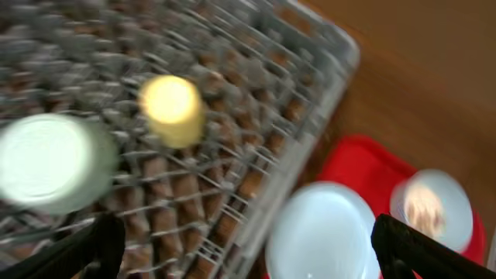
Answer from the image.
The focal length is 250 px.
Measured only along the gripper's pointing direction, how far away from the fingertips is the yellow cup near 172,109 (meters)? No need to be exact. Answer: 0.19m.
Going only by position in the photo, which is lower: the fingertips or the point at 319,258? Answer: The point at 319,258.
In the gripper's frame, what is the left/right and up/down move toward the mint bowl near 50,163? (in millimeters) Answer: Left by 199mm / down by 60mm.
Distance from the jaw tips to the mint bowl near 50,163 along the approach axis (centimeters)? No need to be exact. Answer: 14cm.
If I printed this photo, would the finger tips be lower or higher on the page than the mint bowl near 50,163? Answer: Lower.
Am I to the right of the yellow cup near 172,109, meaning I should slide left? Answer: Yes.
